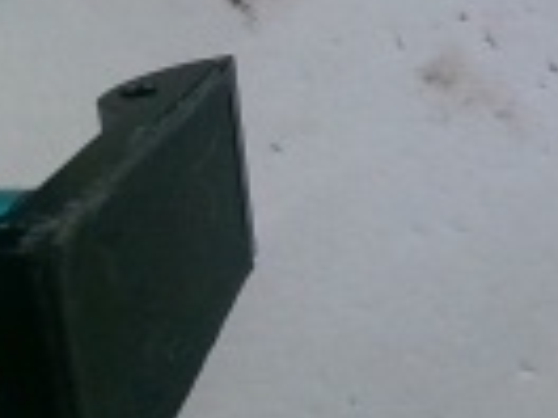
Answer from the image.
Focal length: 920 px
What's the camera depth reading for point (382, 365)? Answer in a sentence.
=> From the lens, point (382, 365) is about 166 millimetres away.
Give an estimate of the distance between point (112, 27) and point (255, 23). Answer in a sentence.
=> The 3D distance between point (112, 27) and point (255, 23) comes to 31 millimetres.
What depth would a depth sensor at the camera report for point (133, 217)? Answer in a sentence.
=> The depth of point (133, 217) is 85 millimetres.
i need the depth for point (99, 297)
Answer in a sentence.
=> The camera depth at point (99, 297) is 80 millimetres.
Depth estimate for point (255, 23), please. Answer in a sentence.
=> Judging by eye, point (255, 23) is 214 millimetres from the camera.
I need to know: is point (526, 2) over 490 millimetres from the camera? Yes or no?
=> no
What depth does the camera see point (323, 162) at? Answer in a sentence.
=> Looking through the camera, point (323, 162) is about 190 millimetres away.
